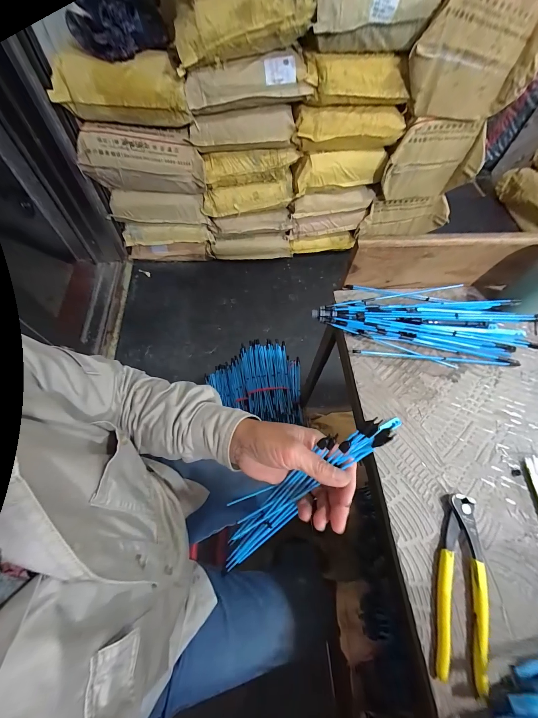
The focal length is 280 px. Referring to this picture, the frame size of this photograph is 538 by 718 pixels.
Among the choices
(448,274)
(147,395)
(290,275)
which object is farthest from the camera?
(290,275)

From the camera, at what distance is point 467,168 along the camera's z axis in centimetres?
118.2

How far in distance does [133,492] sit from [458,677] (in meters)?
0.36

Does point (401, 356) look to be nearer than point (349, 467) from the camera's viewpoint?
No

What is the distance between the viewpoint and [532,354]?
0.44 m

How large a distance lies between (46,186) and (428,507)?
156.7 centimetres

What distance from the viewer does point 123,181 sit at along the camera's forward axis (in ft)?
3.65

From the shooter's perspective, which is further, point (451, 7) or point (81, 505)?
point (451, 7)

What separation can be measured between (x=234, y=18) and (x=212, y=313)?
97.9 centimetres

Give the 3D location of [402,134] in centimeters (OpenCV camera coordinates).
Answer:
(52.8, -88.6, 109.9)

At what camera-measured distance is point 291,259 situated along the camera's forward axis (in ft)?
4.89

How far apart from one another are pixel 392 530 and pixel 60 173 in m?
1.50

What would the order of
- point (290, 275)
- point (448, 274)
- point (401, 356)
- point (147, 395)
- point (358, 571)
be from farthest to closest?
1. point (290, 275)
2. point (358, 571)
3. point (448, 274)
4. point (401, 356)
5. point (147, 395)

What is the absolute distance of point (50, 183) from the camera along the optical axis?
109.2 centimetres

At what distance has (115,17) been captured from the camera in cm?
79.2

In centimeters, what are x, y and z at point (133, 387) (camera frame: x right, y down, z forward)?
(-16.9, 3.6, 34.6)

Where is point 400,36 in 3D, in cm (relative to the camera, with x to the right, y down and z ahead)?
(42.2, -103.2, 89.1)

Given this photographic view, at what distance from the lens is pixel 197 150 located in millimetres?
1076

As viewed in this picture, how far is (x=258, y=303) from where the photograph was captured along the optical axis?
1.41 m

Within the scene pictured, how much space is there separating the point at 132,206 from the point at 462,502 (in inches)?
56.91

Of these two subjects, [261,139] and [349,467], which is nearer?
[349,467]

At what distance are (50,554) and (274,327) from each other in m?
1.22

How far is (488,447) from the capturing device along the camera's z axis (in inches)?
14.57
